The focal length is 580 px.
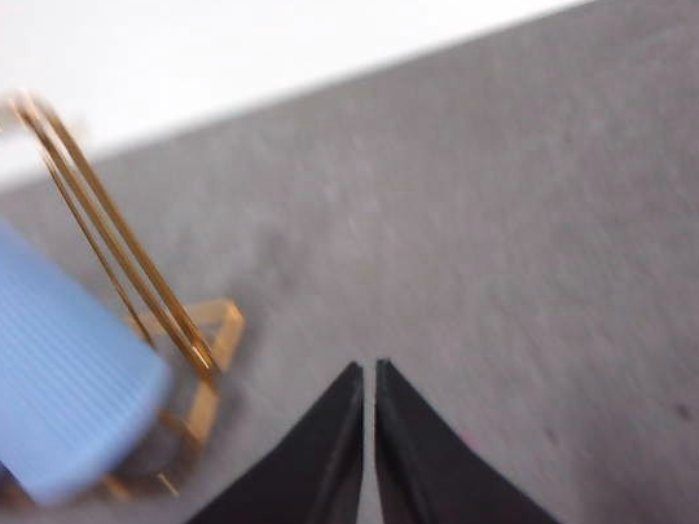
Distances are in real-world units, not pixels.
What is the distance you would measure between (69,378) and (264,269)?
7.06 inches

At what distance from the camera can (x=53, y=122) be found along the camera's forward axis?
26.6cm

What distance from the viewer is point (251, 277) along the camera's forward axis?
0.41 meters

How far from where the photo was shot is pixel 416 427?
0.302ft

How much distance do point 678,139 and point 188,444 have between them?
34.7 centimetres

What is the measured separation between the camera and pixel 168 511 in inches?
11.13

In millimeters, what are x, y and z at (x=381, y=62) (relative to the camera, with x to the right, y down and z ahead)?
(38, -239, 690)

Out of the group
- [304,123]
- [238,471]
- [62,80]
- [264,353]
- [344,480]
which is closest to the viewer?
[344,480]

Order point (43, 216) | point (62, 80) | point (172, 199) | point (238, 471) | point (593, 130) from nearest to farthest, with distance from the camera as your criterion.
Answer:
point (238, 471)
point (593, 130)
point (172, 199)
point (43, 216)
point (62, 80)

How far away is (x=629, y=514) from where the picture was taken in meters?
0.21

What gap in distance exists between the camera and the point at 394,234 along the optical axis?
395 mm

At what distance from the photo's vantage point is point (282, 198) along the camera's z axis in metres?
0.50

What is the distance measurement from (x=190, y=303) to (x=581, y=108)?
328 mm

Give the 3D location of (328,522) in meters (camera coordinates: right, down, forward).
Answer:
(-0.003, 0.035, 0.081)

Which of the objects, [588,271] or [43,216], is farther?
[43,216]

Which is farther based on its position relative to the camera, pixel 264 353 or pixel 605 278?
pixel 264 353

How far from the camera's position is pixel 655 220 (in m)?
0.32

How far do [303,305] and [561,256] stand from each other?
0.16 m

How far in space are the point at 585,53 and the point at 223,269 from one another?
1.226ft

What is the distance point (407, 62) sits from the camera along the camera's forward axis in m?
0.67

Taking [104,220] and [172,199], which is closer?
[104,220]

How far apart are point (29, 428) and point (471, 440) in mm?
186

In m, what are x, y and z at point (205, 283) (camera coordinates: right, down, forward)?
(-0.105, 0.016, 0.429)
